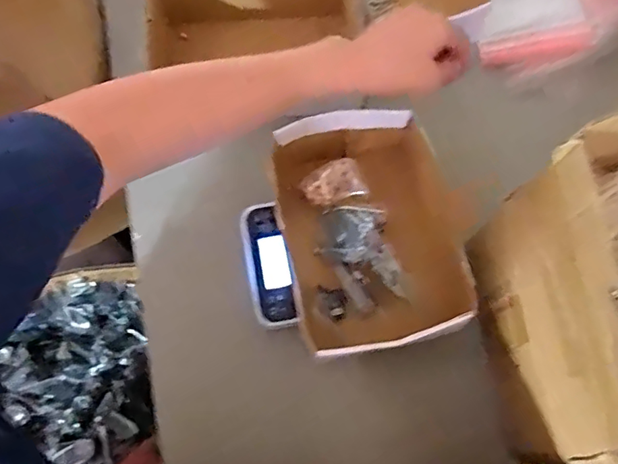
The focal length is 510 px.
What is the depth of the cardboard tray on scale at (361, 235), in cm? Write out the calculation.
Edges: (347, 111), (397, 347)
Real size: about 25.6 cm
Size in the image = sqrt((397 - 347)^2 + (347 - 111)^2) = 241 px
Distance = focal length * real size / size in the image = 510 * 25.6 / 241 = 54.2 cm
